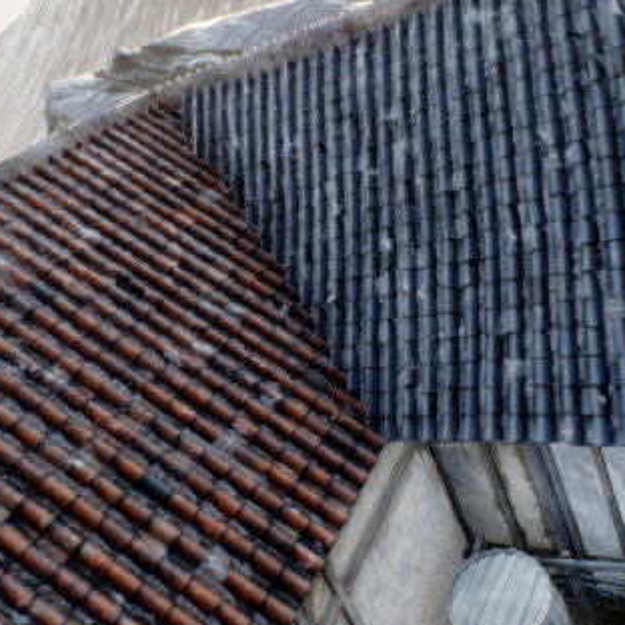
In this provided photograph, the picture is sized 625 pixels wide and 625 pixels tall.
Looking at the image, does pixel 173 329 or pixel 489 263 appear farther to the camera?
pixel 173 329

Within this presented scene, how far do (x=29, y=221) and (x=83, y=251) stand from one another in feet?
1.90

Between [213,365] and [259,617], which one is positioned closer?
[259,617]

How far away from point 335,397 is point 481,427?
1240 mm

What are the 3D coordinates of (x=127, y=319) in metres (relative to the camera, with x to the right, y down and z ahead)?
(-1.48, 0.02, 5.35)

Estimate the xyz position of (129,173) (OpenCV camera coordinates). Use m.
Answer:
(-1.84, -1.44, 6.52)

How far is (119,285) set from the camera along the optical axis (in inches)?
222

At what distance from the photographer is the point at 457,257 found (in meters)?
5.13

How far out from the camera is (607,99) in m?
4.44

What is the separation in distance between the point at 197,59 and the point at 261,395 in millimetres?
19233

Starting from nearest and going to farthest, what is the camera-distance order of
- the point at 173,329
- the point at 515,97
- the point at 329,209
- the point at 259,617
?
the point at 259,617 < the point at 515,97 < the point at 173,329 < the point at 329,209

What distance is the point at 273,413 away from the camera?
518 centimetres

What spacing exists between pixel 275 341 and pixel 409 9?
3.25 m

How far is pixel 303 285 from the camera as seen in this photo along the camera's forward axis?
6.03m

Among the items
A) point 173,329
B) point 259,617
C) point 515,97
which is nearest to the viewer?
point 259,617

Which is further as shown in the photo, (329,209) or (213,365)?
(329,209)

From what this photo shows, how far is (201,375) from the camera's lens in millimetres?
5217

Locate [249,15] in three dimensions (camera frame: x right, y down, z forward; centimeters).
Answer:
(-227, -1085, 2236)

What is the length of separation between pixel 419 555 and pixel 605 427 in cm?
239

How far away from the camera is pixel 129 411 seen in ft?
15.9

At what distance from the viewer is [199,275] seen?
5960mm

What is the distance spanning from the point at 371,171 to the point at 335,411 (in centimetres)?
213

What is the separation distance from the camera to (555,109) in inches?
184
